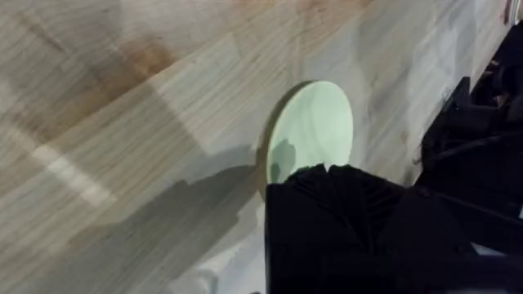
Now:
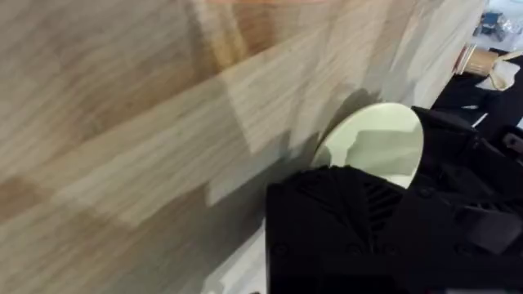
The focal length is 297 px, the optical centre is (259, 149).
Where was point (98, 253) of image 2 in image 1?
[73, 218]
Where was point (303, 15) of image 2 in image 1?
[196, 35]
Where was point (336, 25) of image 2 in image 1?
[242, 32]
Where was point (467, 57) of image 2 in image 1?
[516, 4]
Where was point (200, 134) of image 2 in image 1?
[129, 134]
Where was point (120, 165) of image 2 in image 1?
[68, 159]
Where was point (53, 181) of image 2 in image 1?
[25, 171]
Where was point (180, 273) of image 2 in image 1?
[157, 241]
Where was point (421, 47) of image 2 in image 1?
[405, 16]
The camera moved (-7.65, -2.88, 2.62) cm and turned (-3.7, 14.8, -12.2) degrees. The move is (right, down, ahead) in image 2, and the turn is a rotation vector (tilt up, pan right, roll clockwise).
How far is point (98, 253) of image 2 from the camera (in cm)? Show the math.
In image 1: (73, 218)
Lens distortion: small
With the camera's turn undone = (73, 218) rotated by (3.7, -14.8, 12.2) degrees = (-67, 153)
Parallax in x = -67 - 98 = -165 px
Pixels from centre = -67 - 259 = -326 px
Depth = (focal length · move right - pixels from centre · move ahead) / parallax = (297 · (-7.65) - (-326) · 2.62) / (-165) = (-2272.05 - (-854.12)) / (-165) = -1417.93 / (-165) = 8.6 cm
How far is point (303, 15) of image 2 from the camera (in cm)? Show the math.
In image 1: (196, 35)
Lens distortion: small
With the camera's turn undone = (196, 35) rotated by (3.7, -14.8, 12.2) degrees = (138, -19)
Parallax in x = 138 - 303 = -165 px
Pixels from centre = 138 - 259 = -121 px
Depth = (focal length · move right - pixels from centre · move ahead) / parallax = (297 · (-7.65) - (-121) · 2.62) / (-165) = (-2272.05 - (-317.02)) / (-165) = -1955.03 / (-165) = 11.8 cm
